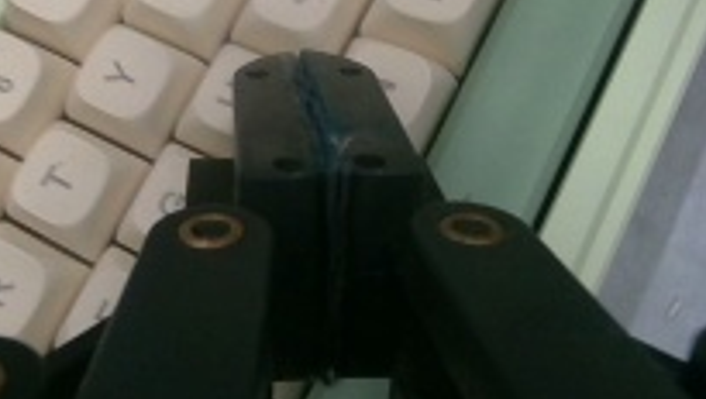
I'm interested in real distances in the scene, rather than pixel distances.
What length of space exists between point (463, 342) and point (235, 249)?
23 mm

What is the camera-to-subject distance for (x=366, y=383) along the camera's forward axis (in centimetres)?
9.5

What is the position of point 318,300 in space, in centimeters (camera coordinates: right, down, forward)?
(-0.4, 1.2, 8.7)

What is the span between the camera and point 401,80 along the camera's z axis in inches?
4.37

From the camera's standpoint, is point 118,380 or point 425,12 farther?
point 425,12

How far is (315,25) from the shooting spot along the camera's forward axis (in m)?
0.12

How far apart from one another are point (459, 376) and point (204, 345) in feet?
0.08

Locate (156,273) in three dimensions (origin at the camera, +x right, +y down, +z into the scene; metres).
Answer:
(-0.019, 0.007, 0.070)

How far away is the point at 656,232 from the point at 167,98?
0.273ft

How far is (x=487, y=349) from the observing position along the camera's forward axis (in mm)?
64

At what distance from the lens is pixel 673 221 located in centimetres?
13.1

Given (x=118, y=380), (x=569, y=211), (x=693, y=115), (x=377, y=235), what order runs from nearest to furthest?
(x=118, y=380)
(x=377, y=235)
(x=569, y=211)
(x=693, y=115)

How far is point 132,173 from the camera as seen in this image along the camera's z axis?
11.3 cm

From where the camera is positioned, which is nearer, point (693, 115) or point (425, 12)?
point (425, 12)

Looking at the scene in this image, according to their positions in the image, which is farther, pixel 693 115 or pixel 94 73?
pixel 693 115

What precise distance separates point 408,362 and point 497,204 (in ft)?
0.10

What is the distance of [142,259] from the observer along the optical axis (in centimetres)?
7.2

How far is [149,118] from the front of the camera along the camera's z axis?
0.371 feet

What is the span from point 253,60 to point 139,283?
5.5cm

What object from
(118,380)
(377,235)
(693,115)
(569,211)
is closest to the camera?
(118,380)

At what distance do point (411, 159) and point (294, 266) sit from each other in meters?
0.02

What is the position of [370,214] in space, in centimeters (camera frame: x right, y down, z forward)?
(0.2, 0.2, 8.3)

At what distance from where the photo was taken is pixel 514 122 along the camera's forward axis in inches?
4.30
